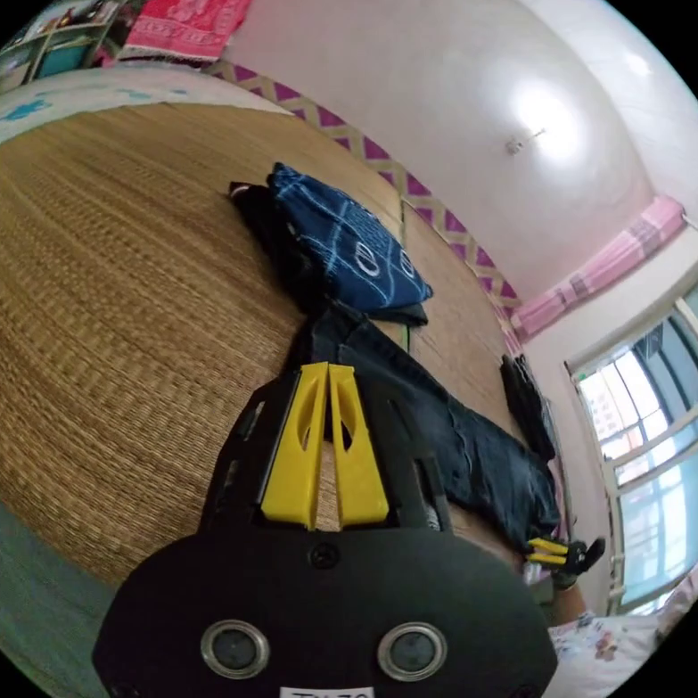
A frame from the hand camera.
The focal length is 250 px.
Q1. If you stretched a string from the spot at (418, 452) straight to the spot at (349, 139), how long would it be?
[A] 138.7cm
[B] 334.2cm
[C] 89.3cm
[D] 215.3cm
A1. D

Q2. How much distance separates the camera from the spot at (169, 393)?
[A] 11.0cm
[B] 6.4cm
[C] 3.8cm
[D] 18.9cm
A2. D

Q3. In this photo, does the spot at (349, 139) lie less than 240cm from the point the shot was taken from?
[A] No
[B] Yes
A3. B

